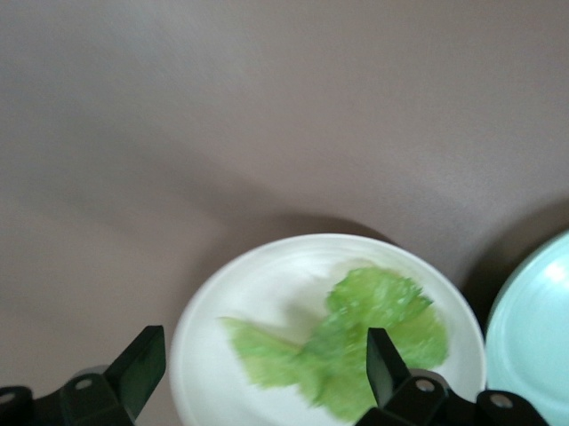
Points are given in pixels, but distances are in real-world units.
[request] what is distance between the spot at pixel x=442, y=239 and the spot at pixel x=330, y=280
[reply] 8.7 centimetres
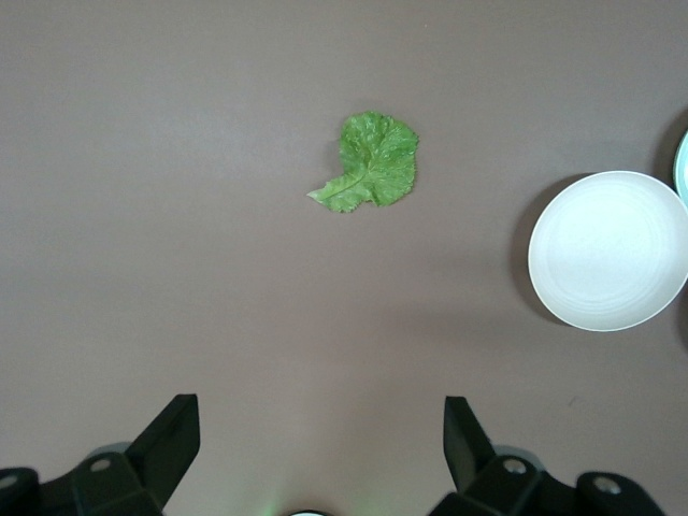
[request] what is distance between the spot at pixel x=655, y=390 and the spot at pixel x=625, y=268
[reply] 20.4 centimetres
